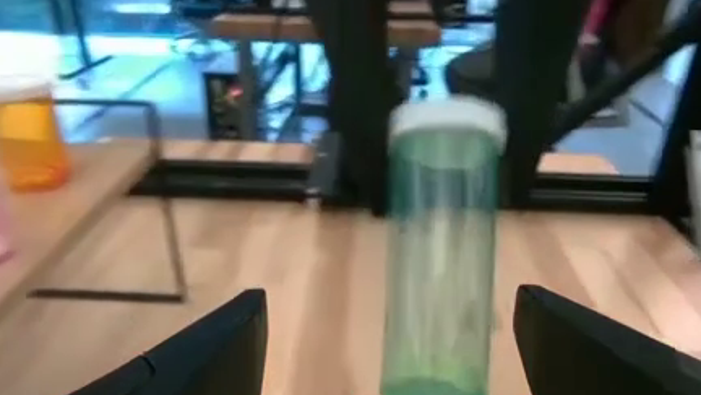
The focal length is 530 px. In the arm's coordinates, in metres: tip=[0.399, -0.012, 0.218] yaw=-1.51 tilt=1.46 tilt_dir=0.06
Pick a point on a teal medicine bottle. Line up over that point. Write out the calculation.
Teal medicine bottle: pixel (443, 254)
Spot straight below the gripper: (391, 311)
Offset right in the image ~ 0.010 m
Offset up in the image ~ 0.001 m
Image right, in the arm's axes = (cos(yaw), sin(yaw)) = (cos(-1.51), sin(-1.51)) = (0.061, -0.998)
Image up, in the arm's axes = (-sin(yaw), cos(yaw)) = (0.998, 0.061)
Move = offset right * image right + offset up * image up = 0.010 * (0.061, -0.998) + 0.001 * (0.998, 0.061) = (0.002, -0.010) m
New position = tip + move = (0.399, -0.012) + (0.002, -0.010) = (0.401, -0.022) m
Distance to move = sqrt(0.002**2 + (-0.010)**2) = 0.010 m
Lined up already (within 0.02 m)? 0.010 < 0.02, so yes
